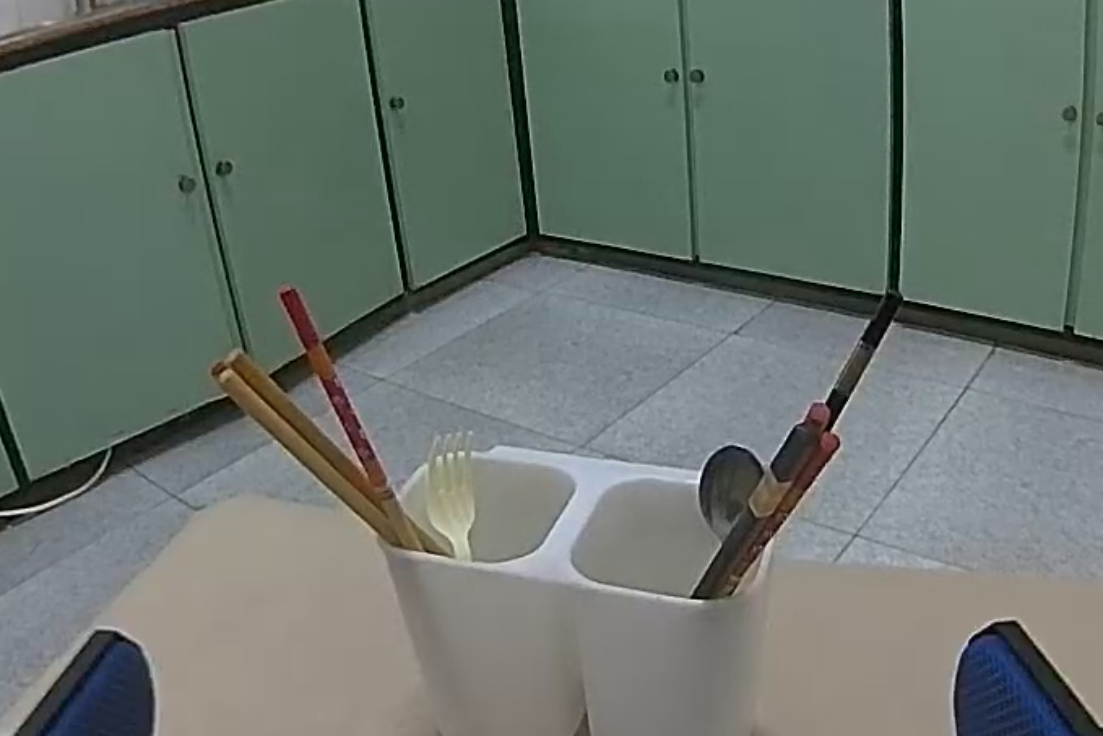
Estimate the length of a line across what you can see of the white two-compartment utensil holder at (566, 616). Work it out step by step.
Physical size ≈ 13.9 cm
Edge pixels: (397, 596), (761, 645)
Apparent size = √((761 − 397)² + (645 − 596)²) = 367 px
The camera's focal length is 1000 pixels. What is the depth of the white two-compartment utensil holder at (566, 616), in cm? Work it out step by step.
Depth = focal length × physical size ÷ apparent size = 1000 × 13.9 ÷ 367 = 37.9 cm
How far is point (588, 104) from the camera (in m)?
2.189
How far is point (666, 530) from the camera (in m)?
0.390
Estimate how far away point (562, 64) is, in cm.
218.3
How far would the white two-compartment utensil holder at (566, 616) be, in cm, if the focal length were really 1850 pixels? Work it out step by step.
Depth = focal length × physical size ÷ apparent size = 1850 × 13.9 ÷ 367 = 70.1 cm
